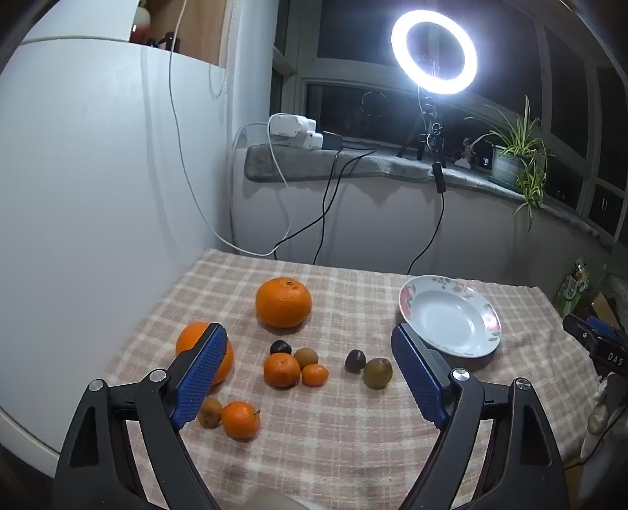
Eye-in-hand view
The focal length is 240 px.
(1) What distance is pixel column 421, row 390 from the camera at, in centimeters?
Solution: About 7.4 centimeters from the camera.
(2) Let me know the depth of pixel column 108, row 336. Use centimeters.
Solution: Close to 22.0 centimeters.
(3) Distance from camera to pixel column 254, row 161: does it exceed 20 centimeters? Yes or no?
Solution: Yes
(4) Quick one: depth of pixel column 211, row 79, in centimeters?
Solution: 35.6 centimeters.
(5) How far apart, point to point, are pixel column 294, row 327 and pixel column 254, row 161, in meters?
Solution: Roughly 0.387 meters in a straight line.
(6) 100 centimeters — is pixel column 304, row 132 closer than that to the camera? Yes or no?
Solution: Yes
